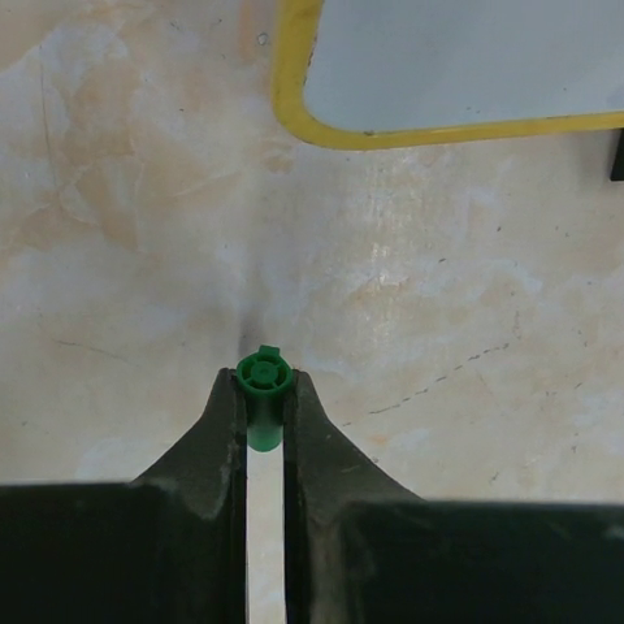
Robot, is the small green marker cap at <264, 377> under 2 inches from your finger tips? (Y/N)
Y
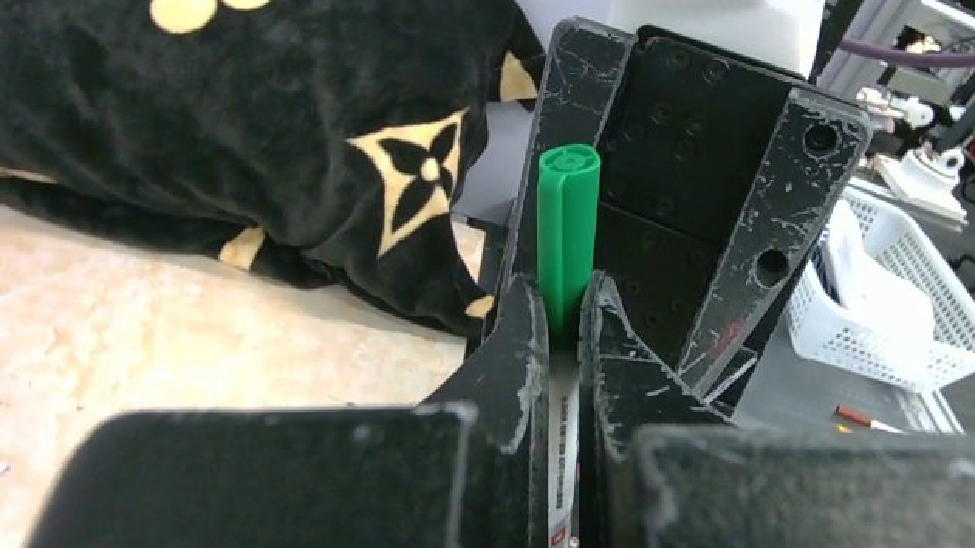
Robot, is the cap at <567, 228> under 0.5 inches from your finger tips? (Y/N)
N
